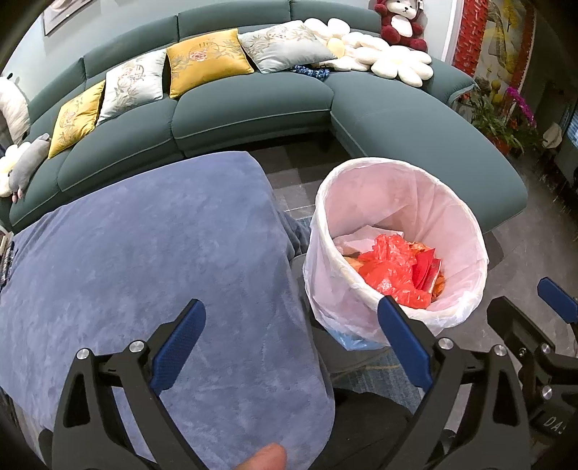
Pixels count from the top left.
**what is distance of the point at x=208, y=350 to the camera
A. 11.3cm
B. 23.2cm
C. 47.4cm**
B. 23.2cm

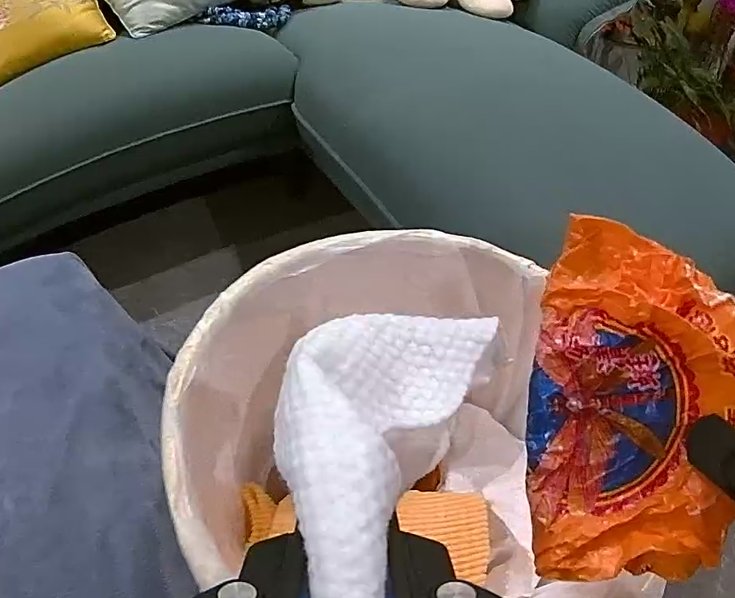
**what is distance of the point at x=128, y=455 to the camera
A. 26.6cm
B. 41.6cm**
A. 26.6cm

